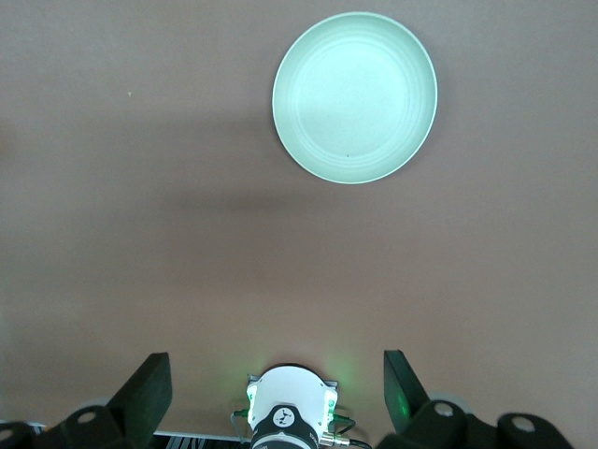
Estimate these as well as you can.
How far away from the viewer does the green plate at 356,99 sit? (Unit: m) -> I'd estimate 0.512 meters.
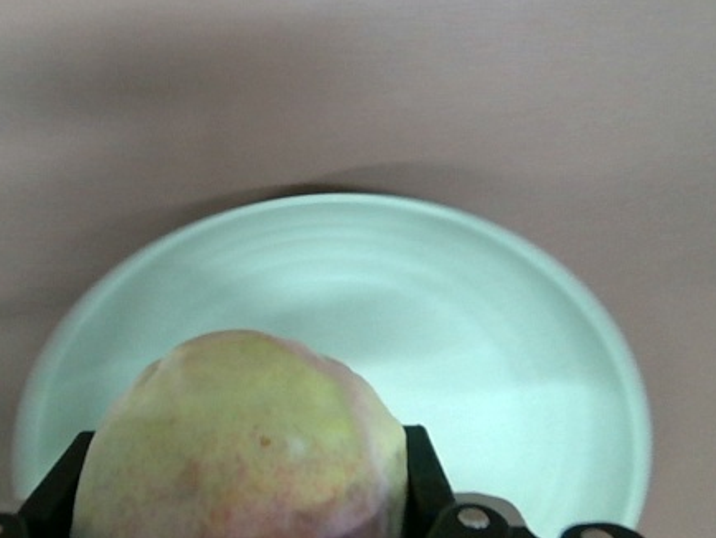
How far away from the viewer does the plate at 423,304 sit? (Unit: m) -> I'd estimate 0.240 meters.
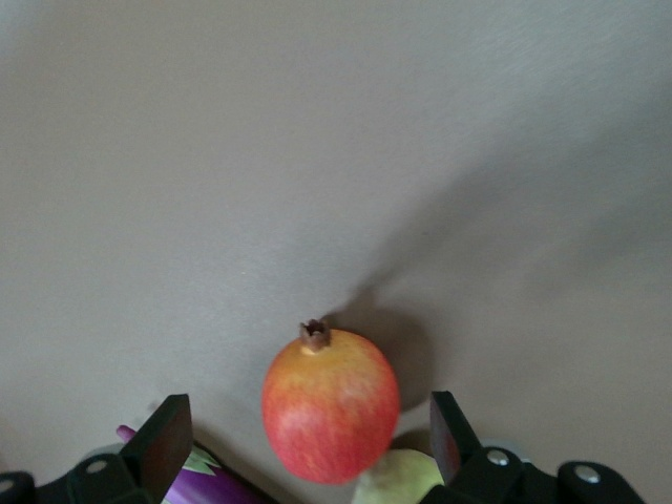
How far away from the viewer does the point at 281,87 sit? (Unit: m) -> I'd estimate 0.231 meters.
